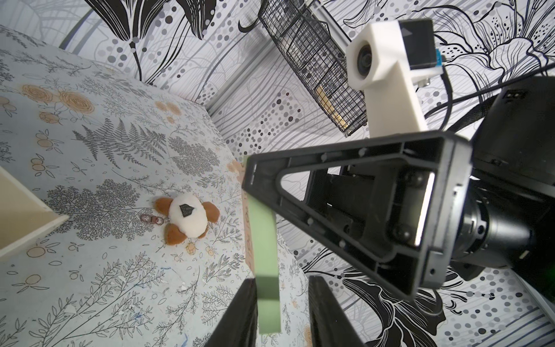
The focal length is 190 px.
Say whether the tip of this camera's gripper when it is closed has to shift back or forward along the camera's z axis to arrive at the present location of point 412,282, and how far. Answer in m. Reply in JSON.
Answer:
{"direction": "back", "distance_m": 0.018}

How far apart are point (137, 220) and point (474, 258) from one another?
367 millimetres

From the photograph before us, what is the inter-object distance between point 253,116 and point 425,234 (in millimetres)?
655

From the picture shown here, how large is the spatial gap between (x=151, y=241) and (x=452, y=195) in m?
0.332

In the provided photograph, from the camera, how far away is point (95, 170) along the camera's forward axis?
0.888 feet

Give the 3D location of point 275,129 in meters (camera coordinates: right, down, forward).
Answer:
(-0.016, -0.142, 0.656)

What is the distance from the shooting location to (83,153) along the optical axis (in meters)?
0.270

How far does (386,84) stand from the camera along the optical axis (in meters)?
0.131

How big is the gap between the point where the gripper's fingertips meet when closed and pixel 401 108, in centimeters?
12.3

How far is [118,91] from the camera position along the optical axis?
38.7cm

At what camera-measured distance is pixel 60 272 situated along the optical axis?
0.627 ft

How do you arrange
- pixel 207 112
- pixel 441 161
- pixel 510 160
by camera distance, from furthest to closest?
pixel 207 112, pixel 510 160, pixel 441 161

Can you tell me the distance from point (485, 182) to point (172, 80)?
0.641m

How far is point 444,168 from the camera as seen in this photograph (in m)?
0.076

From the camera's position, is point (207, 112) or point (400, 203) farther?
point (207, 112)

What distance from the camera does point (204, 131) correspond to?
0.574 m

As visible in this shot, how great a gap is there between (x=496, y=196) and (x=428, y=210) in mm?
114

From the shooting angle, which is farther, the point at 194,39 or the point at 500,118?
the point at 194,39

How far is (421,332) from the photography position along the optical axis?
529 mm

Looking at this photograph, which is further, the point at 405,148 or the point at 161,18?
the point at 161,18

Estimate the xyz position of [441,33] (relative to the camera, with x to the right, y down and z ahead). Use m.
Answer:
(0.406, -0.335, 0.493)

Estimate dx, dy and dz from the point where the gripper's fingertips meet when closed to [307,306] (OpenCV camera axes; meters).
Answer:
(0.066, 0.259, 0.393)

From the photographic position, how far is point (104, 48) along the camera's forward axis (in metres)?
0.384

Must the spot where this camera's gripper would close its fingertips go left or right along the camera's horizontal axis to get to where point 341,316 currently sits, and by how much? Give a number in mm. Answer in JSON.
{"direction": "right", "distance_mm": 21}

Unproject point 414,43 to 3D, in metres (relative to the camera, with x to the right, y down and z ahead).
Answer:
(0.082, -0.075, 0.120)

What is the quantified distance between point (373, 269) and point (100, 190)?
0.334m

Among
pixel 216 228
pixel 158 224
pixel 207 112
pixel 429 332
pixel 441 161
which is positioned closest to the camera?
pixel 441 161
